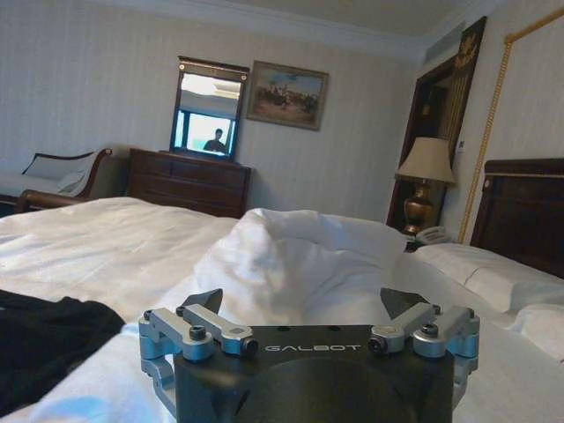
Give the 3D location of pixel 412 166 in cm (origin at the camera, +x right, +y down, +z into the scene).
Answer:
(94.3, -35.0, 250.6)

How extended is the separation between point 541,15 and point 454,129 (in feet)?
2.858

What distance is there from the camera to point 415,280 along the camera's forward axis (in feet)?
4.655

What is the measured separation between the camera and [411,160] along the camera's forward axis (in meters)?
2.535

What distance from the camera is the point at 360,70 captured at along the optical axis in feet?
12.086

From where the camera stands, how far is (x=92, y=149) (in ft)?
12.324

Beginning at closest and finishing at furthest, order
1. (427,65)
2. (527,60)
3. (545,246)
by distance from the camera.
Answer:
1. (545,246)
2. (527,60)
3. (427,65)

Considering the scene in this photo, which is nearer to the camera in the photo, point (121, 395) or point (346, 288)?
point (121, 395)

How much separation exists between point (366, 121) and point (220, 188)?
1725mm

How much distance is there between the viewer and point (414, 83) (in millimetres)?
3698

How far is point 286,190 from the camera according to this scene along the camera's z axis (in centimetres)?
384.3

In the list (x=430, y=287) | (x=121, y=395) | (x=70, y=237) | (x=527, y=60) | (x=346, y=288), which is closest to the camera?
(x=121, y=395)

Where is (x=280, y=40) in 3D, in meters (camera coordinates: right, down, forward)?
(-0.017, -1.838, 3.630)

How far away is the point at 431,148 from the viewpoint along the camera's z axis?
2443 millimetres

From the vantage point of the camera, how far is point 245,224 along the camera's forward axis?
0.518m

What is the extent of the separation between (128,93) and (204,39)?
99.7 cm

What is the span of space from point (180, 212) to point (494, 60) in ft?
7.463

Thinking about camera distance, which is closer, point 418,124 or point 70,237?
point 70,237

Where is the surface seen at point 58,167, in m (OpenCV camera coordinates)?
(-2.364, -0.503, 3.656)

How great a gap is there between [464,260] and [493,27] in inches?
72.42

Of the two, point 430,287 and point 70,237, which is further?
point 430,287

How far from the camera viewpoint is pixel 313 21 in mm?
3600

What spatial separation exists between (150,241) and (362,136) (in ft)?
10.099
